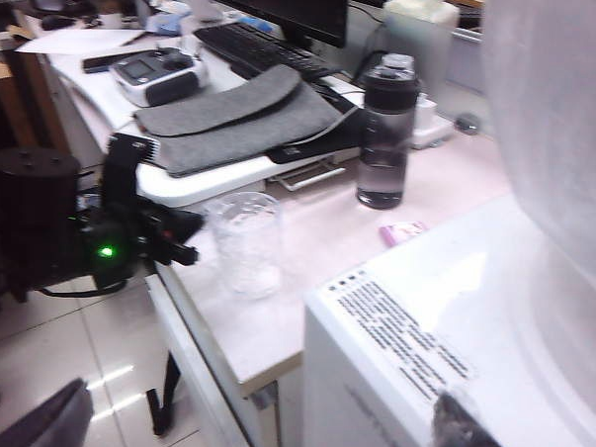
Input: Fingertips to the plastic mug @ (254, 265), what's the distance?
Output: 393 mm.
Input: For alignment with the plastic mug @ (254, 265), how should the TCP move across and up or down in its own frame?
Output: 48 mm left, 215 mm down.
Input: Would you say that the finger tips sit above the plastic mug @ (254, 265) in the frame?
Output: No.
